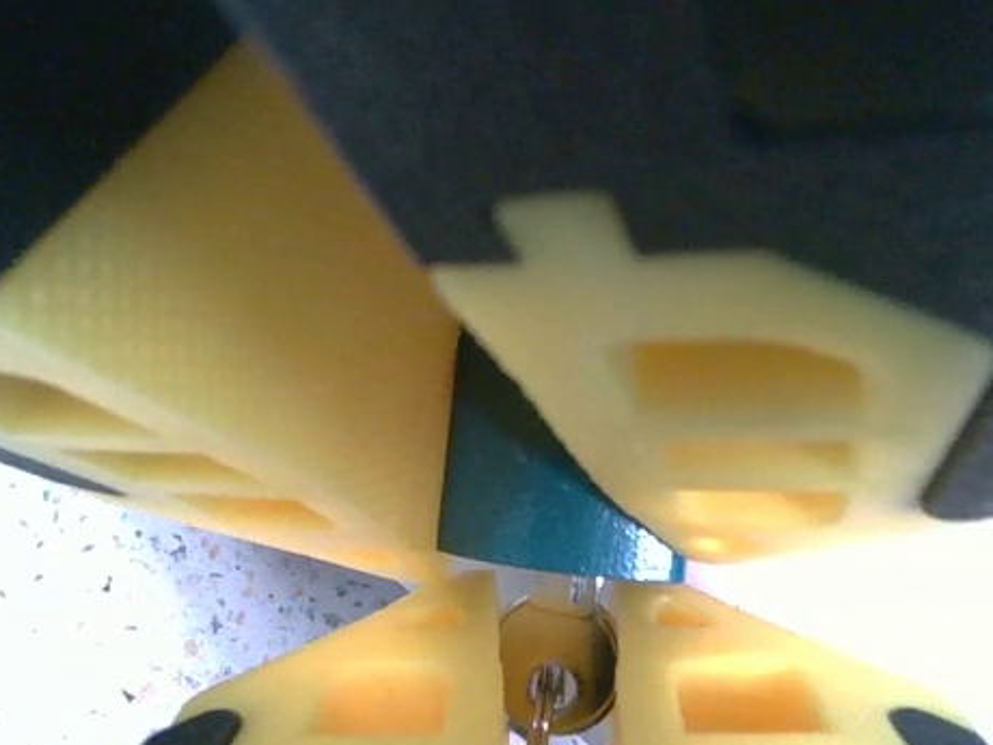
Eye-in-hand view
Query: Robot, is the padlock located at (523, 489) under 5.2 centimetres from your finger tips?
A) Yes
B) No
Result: A)
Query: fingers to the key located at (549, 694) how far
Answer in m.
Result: 0.008 metres
